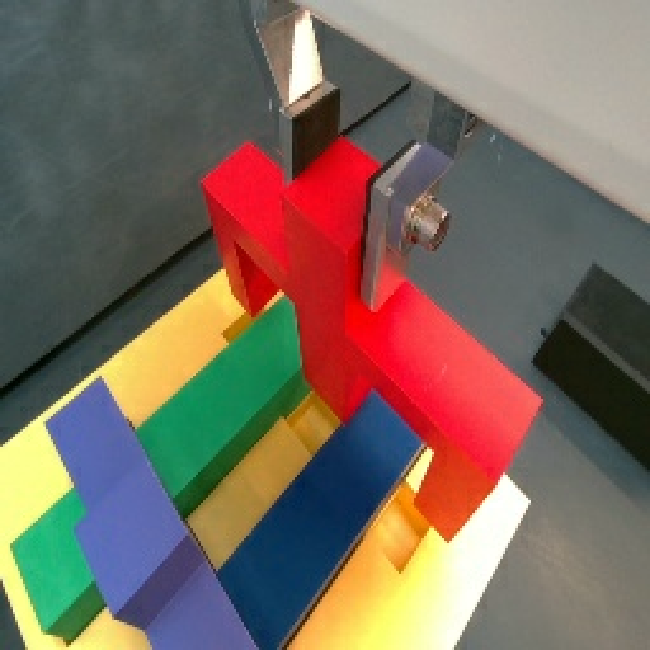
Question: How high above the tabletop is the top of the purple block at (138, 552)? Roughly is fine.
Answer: ~13 centimeters

